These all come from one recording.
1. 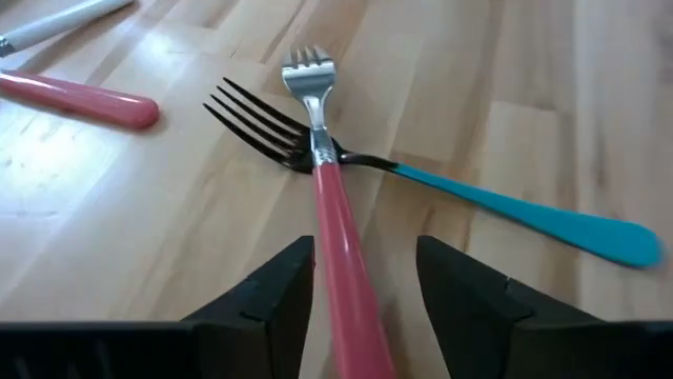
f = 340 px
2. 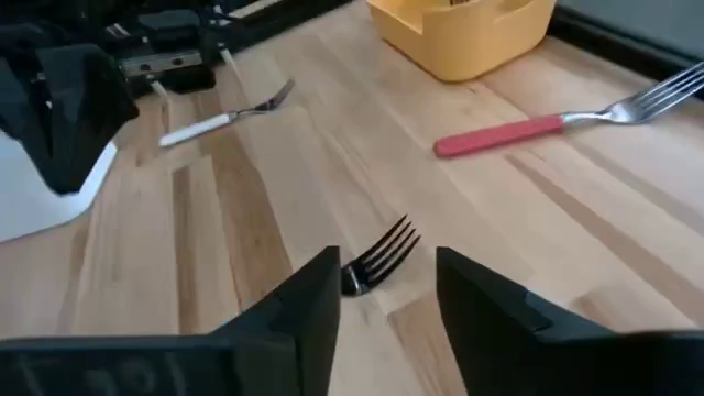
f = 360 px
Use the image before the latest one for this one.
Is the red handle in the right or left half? left
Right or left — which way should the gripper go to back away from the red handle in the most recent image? left
